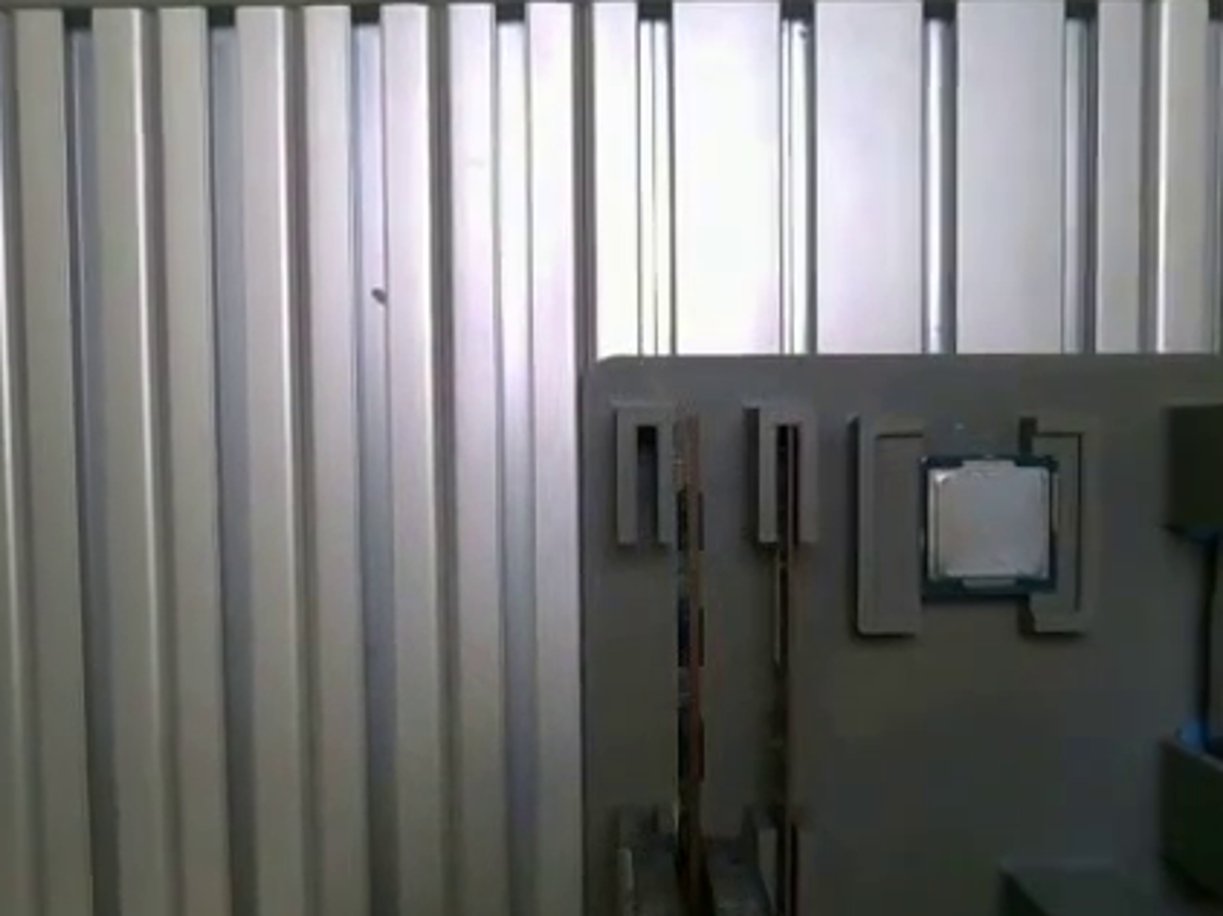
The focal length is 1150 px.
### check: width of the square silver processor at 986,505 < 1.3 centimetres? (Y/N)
N

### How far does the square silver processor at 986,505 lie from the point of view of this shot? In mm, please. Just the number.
301

